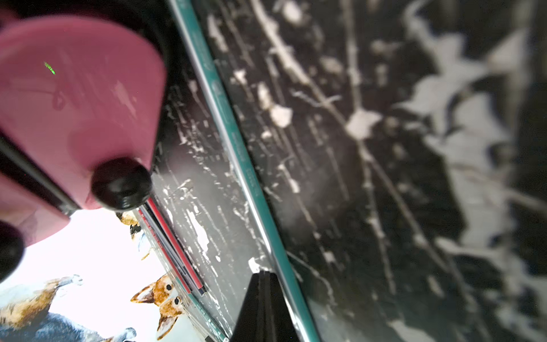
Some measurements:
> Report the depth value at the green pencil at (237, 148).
8 cm
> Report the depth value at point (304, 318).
7 cm
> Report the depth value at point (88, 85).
6 cm
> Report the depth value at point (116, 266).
55 cm
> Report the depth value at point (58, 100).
6 cm
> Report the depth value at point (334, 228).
6 cm
